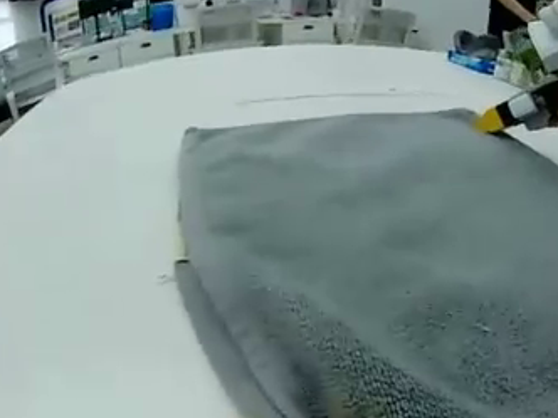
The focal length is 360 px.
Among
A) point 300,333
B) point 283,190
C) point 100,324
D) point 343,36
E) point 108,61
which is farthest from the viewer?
point 343,36

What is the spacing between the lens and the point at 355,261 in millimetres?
173

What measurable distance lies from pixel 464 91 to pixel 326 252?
1.875 feet

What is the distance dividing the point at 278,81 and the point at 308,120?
0.243 meters

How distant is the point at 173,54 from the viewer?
2.386 m

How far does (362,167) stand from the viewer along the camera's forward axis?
26.0 centimetres

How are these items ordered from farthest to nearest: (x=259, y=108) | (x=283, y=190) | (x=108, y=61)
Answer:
(x=108, y=61) → (x=259, y=108) → (x=283, y=190)

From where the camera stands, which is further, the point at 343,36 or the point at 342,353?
the point at 343,36

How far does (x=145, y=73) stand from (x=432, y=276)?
2.665ft

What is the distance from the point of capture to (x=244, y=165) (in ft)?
0.884

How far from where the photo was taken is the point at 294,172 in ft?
0.846

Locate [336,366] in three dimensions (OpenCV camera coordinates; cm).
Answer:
(2.1, 5.8, 12.0)

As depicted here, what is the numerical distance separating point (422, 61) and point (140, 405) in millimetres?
981

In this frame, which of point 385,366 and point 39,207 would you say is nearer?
point 385,366

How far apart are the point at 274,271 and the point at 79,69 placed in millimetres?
2766

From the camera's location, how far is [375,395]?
0.109 meters

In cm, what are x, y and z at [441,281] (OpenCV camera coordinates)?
(7.8, 3.3, 15.7)

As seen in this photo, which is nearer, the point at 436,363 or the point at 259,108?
the point at 436,363

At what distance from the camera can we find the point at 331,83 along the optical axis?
1.822 ft

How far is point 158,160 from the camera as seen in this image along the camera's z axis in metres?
0.319

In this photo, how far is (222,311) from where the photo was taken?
0.499ft

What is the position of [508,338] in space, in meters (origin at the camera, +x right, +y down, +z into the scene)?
(0.101, 0.054, 0.126)

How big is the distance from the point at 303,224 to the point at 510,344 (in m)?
0.127
